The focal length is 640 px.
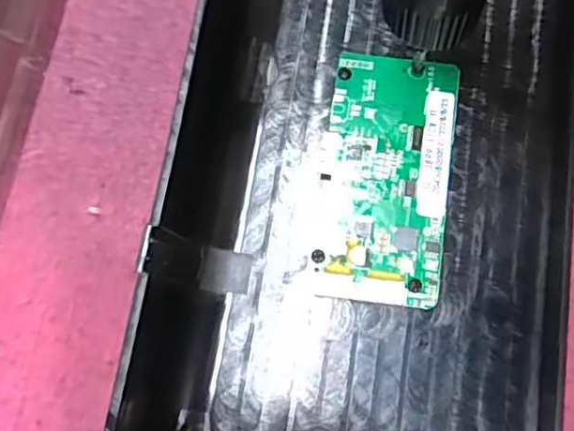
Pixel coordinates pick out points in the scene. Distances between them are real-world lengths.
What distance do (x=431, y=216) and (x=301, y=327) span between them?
0.204ft

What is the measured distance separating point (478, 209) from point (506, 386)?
0.065 metres

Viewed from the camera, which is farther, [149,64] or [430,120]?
[149,64]

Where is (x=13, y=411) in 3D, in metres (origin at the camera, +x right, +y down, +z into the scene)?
(-0.093, 0.068, 0.250)

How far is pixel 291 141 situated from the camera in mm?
250

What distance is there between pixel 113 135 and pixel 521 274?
6.59 inches

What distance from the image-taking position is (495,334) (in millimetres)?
227

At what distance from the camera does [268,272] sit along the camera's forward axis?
243 mm

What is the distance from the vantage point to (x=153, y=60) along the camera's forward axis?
10.76 inches

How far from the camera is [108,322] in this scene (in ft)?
0.824

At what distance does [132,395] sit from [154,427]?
0.013m

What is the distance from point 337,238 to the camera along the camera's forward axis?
0.237 meters

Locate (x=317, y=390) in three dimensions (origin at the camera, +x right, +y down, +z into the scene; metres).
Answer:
(0.012, 0.061, 0.232)

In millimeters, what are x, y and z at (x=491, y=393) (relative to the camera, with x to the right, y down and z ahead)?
(74, 63, 224)

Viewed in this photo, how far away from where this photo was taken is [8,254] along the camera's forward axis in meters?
0.263

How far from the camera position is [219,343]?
0.242 metres

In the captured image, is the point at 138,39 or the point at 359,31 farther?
the point at 138,39

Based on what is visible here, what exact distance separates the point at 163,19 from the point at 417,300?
157 mm

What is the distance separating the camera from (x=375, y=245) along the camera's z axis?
0.769 ft

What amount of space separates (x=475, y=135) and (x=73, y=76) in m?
0.164

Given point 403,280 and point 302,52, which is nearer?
point 403,280
